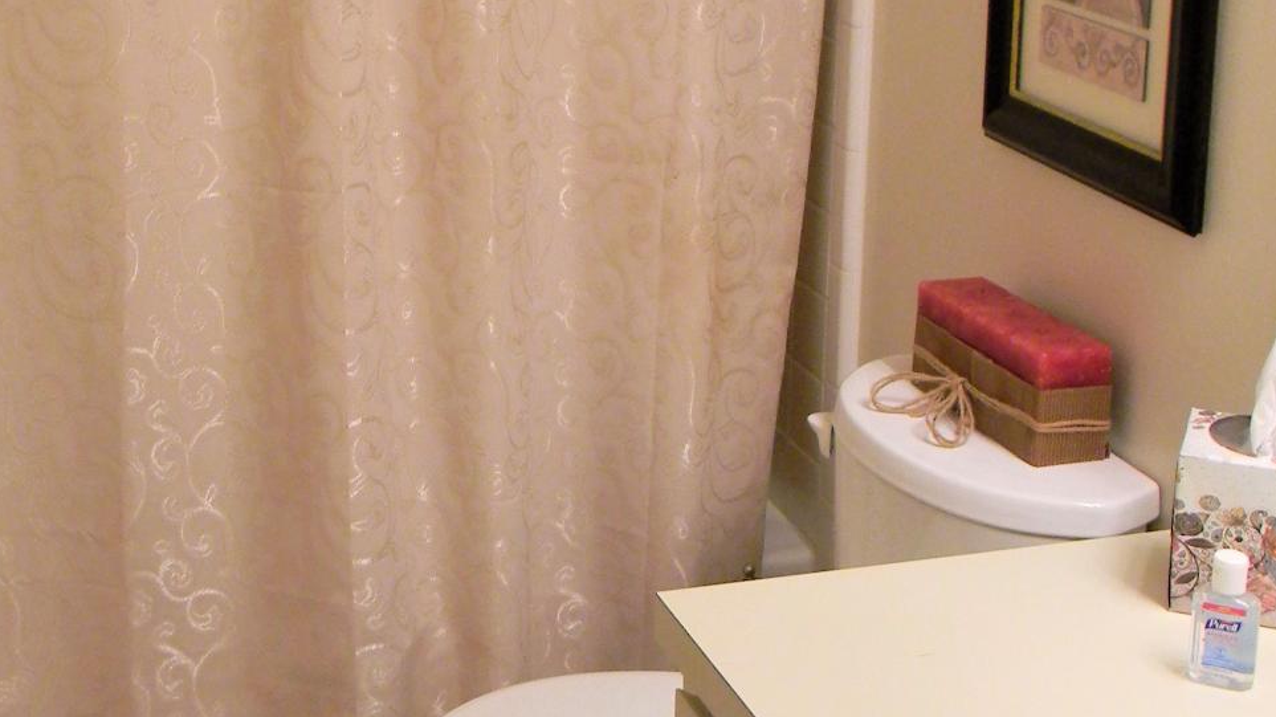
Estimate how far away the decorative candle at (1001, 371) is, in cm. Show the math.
Edge pixels: (914, 325), (1111, 427)
Real size ≈ 22.1 cm
Size in pixels = √((1111 - 914)² + (427 - 325)²) = 222 px
Focal length ≈ 2140 px
Depth = focal length × real size / size in pixels = 2140 × 22.1 / 222 = 213.0 cm
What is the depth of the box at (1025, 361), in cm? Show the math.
Edge pixels: (914, 323), (1111, 428)
Real size ≈ 22.2 cm
Size in pixels = √((1111 - 914)² + (428 - 323)²) = 223 px
Depth = focal length × real size / size in pixels = 2140 × 22.2 / 223 = 213.0 cm
